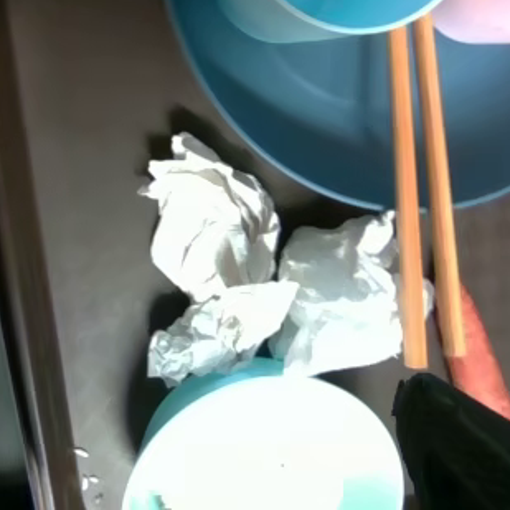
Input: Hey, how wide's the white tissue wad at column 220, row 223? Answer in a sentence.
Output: The white tissue wad at column 220, row 223 is approximately 1.9 inches in width.
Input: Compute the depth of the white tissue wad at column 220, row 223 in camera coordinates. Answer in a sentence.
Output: The white tissue wad at column 220, row 223 is at a depth of 8.7 inches.
